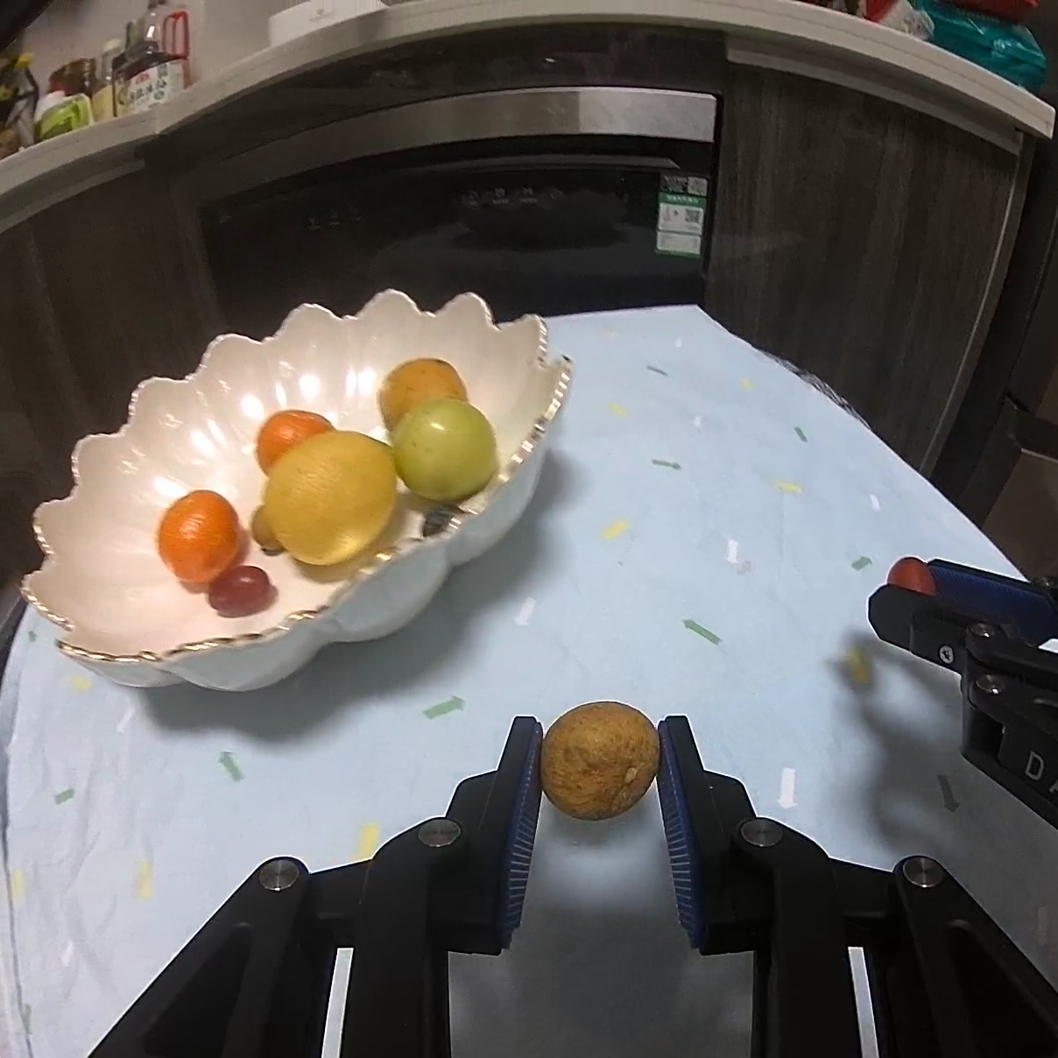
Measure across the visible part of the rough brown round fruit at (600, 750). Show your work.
Real size ≈ 2.5 cm
Opposite edges: (600, 701), (600, 820)
Size in pixels = 820 - 701 = 119 px
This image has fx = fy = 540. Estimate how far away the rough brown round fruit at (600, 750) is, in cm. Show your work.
Depth = focal length * real size / size in pixels = 540 * 2.5 / 119 = 11.3 cm
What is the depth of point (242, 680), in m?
0.14
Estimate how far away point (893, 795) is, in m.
0.16
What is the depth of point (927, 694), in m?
0.18
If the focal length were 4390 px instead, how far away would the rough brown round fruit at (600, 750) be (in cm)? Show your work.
Depth = focal length * real size / size in pixels = 4390 * 2.5 / 119 = 92.2 cm
